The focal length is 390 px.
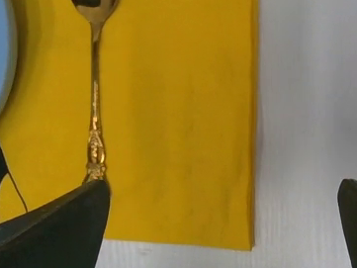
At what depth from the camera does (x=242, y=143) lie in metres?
0.253

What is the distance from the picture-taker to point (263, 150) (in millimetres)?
249

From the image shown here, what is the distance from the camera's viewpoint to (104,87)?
292 mm

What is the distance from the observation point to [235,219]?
10.14 inches

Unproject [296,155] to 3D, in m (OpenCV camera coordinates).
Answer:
(0.075, 0.014, 0.240)

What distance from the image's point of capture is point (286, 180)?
0.243 m

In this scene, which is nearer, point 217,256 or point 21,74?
point 217,256

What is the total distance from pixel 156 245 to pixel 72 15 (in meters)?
0.180

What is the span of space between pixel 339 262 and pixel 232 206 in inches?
3.03

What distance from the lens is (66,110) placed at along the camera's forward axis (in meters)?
0.306

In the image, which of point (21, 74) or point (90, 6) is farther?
point (21, 74)

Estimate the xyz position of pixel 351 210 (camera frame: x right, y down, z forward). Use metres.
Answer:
(0.061, 0.027, 0.130)

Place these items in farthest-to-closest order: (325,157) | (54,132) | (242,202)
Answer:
(54,132)
(242,202)
(325,157)

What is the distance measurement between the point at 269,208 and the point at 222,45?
0.367 ft

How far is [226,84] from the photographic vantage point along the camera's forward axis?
10.05 inches

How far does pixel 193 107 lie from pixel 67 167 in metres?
0.112

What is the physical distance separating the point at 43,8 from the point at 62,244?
0.243 metres

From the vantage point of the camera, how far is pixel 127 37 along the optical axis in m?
0.283

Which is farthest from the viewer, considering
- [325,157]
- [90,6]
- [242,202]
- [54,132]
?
[54,132]

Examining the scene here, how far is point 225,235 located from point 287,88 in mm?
107

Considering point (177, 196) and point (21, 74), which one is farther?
point (21, 74)

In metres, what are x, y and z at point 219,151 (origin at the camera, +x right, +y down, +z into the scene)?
(0.028, 0.012, 0.260)

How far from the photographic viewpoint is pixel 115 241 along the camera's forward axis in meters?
0.296
